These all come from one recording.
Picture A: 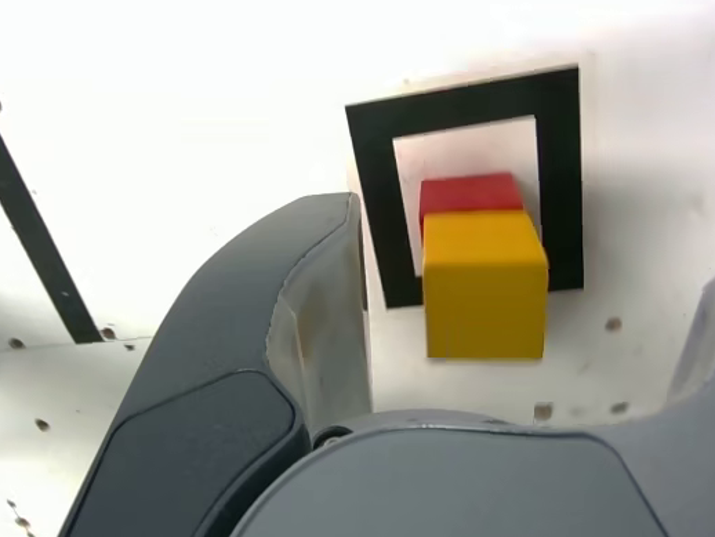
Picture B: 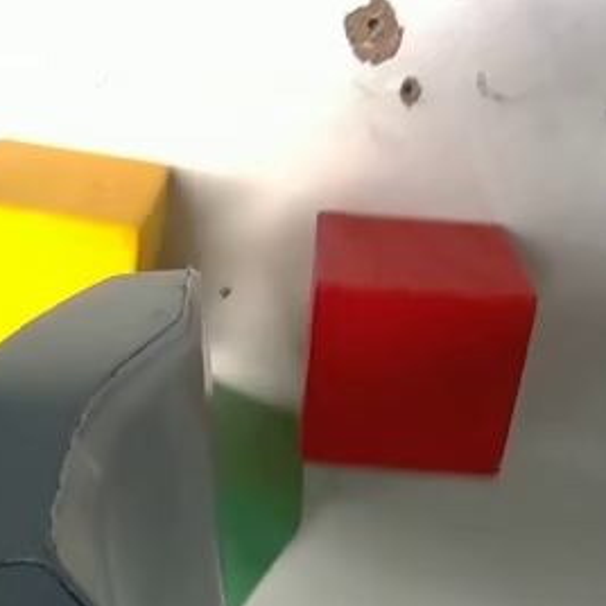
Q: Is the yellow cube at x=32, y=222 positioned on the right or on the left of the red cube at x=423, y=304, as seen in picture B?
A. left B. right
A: A
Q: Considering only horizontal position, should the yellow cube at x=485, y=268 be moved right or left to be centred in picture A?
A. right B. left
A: B
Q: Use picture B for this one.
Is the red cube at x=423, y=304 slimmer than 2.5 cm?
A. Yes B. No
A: B
